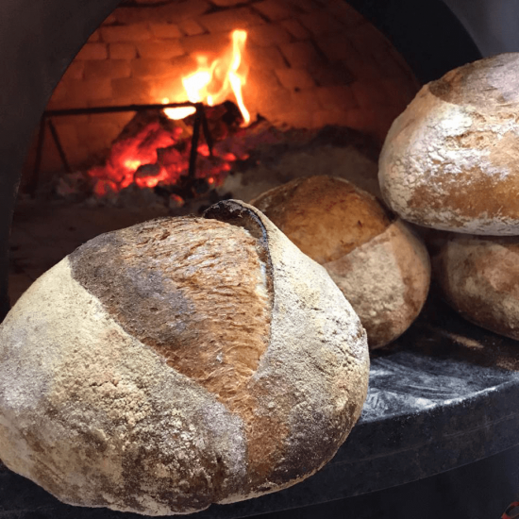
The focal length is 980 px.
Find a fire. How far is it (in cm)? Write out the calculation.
Position in the image: (169, 140)
Edge pixels: (97, 194), (246, 68)
Apparent span = √((246 − 97)² + (194 − 68)²) = 195 px
Physical span ≈ 49.6 cm
Depth = focal length × physical span ÷ apparent span = 980 × 49.6 ÷ 195 = 249.3 cm
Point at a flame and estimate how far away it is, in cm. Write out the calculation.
Position in the image: (216, 80)
Edge pixels: (175, 119), (246, 39)
Apparent span = √((246 − 175)² + (119 − 39)²) = 107 px
Physical span ≈ 27.2 cm
Depth = focal length × physical span ÷ apparent span = 980 × 27.2 ÷ 107 = 249.1 cm
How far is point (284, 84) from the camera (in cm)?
254.3
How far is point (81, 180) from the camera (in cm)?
243.7
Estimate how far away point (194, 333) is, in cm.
166.4
